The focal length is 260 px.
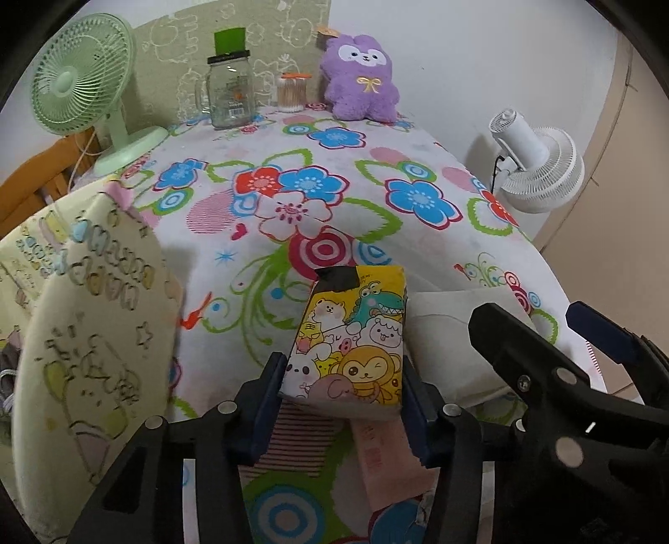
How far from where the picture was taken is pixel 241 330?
146 millimetres

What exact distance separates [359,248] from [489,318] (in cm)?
12.3

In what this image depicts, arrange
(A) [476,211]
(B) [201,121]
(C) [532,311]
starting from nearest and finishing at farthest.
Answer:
1. (C) [532,311]
2. (A) [476,211]
3. (B) [201,121]

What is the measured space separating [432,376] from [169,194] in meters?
0.30

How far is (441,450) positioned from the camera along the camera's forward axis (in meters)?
0.06

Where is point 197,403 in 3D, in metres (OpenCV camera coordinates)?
(-0.077, 0.061, 0.118)

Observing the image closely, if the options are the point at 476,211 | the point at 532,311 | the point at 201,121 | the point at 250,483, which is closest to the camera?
the point at 250,483

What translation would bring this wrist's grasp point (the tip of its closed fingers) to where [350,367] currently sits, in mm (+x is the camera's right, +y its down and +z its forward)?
(5, -6, -33)

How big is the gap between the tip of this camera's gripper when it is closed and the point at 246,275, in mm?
87

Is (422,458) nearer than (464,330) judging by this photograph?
Yes

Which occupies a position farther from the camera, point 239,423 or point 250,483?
point 250,483

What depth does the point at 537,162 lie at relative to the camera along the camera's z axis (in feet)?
1.42

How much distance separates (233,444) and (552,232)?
133.3cm

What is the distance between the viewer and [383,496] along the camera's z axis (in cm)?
9.5

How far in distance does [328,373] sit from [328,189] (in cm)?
18.9

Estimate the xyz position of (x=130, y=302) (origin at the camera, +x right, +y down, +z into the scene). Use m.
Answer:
(-0.094, 0.005, 0.089)

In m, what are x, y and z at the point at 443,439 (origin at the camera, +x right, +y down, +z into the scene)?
(0.032, 0.045, 0.064)

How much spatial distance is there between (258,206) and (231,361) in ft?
0.46

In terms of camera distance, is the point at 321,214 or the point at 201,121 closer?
the point at 321,214

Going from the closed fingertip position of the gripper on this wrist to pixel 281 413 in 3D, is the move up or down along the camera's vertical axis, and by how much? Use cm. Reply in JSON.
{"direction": "down", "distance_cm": 2.7}

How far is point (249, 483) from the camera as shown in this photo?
9.7cm

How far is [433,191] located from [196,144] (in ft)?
1.15

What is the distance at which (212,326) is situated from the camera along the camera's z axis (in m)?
0.14

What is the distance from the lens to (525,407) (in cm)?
12.5

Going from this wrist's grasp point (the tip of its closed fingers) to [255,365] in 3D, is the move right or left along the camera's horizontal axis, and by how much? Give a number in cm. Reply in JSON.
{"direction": "left", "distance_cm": 4.5}

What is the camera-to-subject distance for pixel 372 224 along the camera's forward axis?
20.7 centimetres

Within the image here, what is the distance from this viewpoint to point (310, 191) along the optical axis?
0.755 ft
